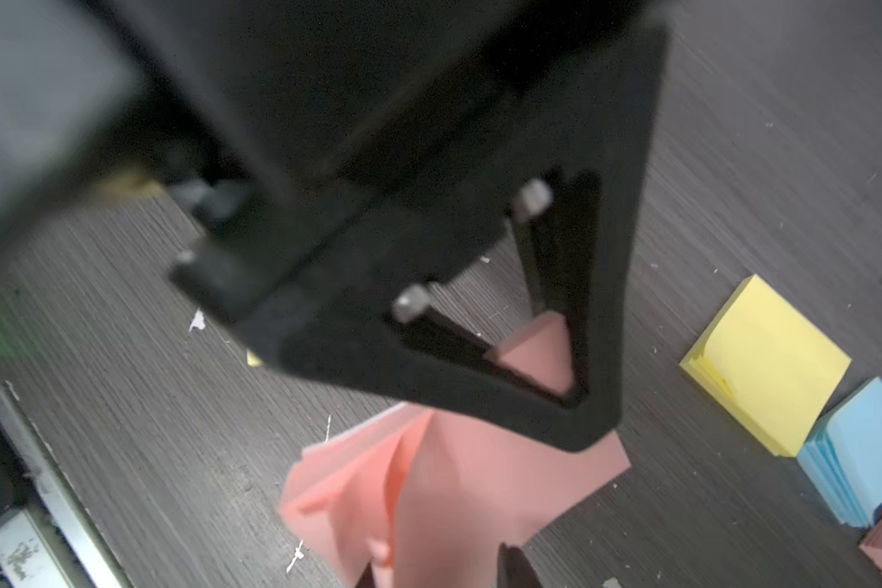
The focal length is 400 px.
Where does the curled pink page at (410, 498) sit laterally compared with the fingertips, in millimeters? Format: JSON Positive means right.
Answer: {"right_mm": -10}
In the image, to point at the curled pink page at (410, 498), up or down for the end effector? Format: JSON
Answer: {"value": "up"}
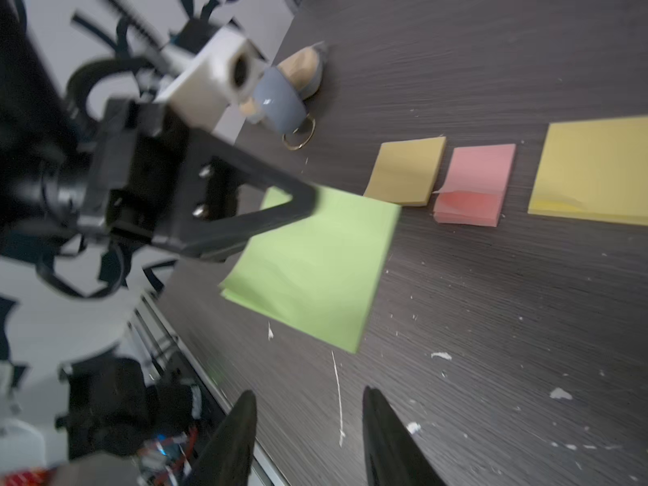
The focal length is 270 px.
Where does the green paper page at (305, 274) sit laterally compared with the fingertips, in millimeters? Format: JSON Use signs: + is right.
Answer: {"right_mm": -6}
In the image, to point at the green paper page at (305, 274), up or down for the end effector? Format: JSON
Answer: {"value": "up"}
